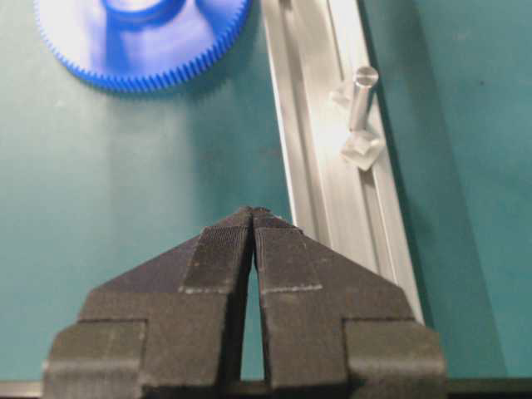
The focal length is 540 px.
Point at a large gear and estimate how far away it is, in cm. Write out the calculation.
Location: (120, 45)
Edge pixels: (48, 46), (230, 46)
Apparent size = 230 - 48 = 182 px
Real size ≈ 12.7 cm
Distance = focal length × real size / apparent size = 540 × 12.7 / 182 = 37.7 cm
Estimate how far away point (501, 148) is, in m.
0.326
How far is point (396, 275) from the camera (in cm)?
29.4
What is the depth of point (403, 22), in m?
0.357
